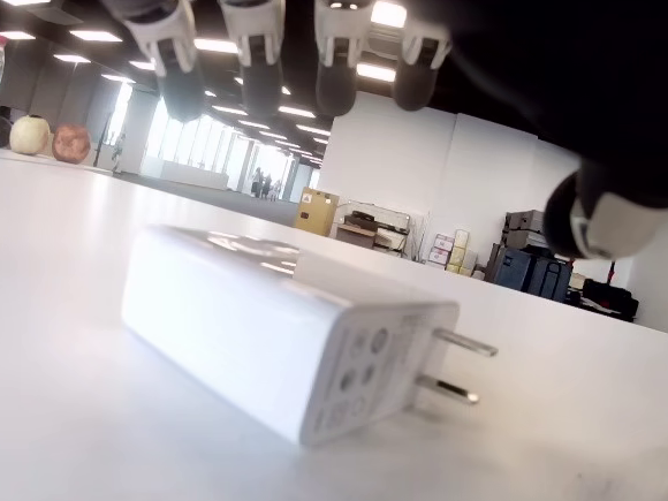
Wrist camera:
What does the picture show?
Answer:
A white plug-in charger lies on a white table beneath a robot hand's fingers, with a large room, boxes and bright windows in the background.
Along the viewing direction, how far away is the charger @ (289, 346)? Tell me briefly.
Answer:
About 3.1 in from the camera.
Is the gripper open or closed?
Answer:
It's open.
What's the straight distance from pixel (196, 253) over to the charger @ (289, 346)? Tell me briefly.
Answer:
Looks like 1.2 in.
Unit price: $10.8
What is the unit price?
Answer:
$10.8
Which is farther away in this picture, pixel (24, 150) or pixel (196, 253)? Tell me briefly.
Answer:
Pixel (24, 150), by depth.
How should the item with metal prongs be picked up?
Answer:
Grip it by the sides of its plastic body, keeping clear of the metal prongs so they don't bend.
